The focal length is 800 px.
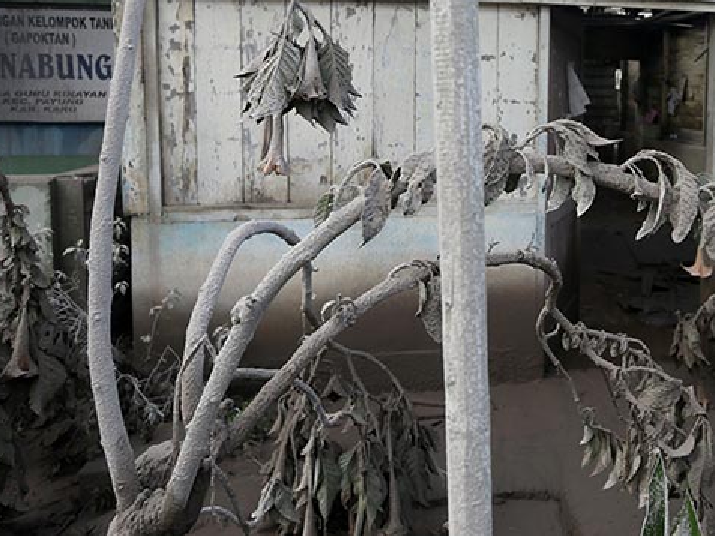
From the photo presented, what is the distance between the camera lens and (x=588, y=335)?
2490 mm

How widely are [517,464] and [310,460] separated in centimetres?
127

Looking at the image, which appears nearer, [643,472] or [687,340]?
[643,472]

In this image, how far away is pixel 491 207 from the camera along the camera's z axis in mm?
4385

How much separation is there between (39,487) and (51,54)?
3.82 metres

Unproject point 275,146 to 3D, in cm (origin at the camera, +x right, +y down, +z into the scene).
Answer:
(-20, -30, 201)

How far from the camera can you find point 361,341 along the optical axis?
4.43 m

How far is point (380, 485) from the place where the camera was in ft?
10.1

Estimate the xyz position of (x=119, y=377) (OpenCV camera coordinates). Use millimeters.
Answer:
(-1025, 473, 3685)

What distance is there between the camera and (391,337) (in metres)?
4.44

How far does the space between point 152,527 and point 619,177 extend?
1.31 metres

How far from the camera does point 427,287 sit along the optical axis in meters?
1.79

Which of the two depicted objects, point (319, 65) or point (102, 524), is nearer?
point (319, 65)

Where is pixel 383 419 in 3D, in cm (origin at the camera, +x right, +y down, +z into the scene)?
(11, 60, 320)

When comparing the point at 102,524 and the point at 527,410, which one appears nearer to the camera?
the point at 102,524

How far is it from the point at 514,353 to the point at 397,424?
4.72 feet

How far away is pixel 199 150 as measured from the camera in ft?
14.1

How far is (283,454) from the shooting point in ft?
10.1

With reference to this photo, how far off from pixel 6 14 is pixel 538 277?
181 inches

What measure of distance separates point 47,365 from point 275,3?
2.13m

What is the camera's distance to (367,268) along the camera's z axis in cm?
435

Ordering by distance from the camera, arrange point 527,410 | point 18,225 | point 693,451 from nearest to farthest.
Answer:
point 693,451 < point 18,225 < point 527,410

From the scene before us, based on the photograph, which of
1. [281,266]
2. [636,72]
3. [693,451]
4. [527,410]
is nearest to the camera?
[281,266]
